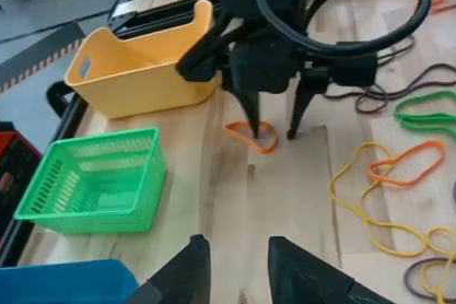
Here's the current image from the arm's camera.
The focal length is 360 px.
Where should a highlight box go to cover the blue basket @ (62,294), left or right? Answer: left
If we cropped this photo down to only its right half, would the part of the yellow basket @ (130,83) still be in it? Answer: no
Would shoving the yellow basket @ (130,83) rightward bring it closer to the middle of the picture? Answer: yes
